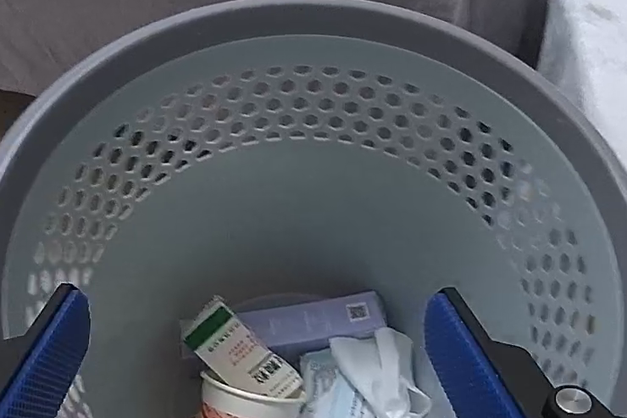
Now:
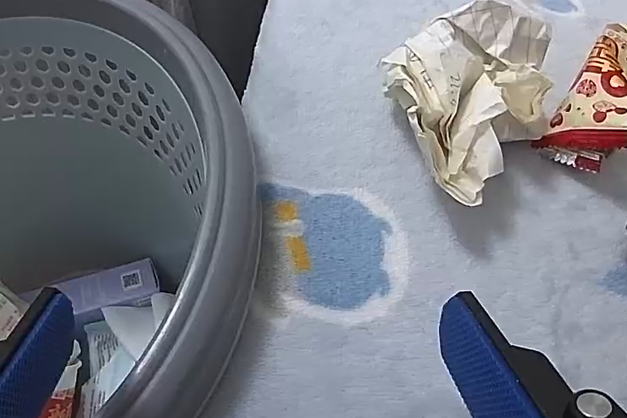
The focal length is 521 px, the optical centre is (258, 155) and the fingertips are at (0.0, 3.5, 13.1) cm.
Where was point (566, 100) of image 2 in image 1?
out of view
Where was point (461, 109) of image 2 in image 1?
out of view
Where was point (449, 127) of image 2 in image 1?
out of view
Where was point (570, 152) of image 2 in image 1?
out of view
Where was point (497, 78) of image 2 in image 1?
out of view
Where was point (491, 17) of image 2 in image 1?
out of view
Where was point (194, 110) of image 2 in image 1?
[590, 182]
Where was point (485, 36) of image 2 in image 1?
out of view
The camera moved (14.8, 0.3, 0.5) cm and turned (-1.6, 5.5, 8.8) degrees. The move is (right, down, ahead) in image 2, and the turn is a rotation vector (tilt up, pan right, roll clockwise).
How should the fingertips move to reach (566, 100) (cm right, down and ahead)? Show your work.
In image 1: out of view, so can't triangulate
Estimated depth ≈ 19.6 cm
Right of the camera ≈ 13.3 cm
Down from the camera ≈ -2.4 cm
Offset = (right, down, depth) − fingertips = (13.3, -2.4, 19.6) − (0.0, 3.5, 13.1) = (13.3, -5.9, 6.5) cm
Would the fingertips close on that exact spot? no
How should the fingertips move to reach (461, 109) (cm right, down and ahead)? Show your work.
In image 1: out of view, so can't triangulate
Estimated depth ≈ 17.4 cm
Right of the camera ≈ 7.2 cm
Down from the camera ≈ -1.6 cm
Offset = (right, down, depth) − fingertips = (7.2, -1.6, 17.4) − (0.0, 3.5, 13.1) = (7.2, -5.1, 4.3) cm
Would the fingertips close on that exact spot? no
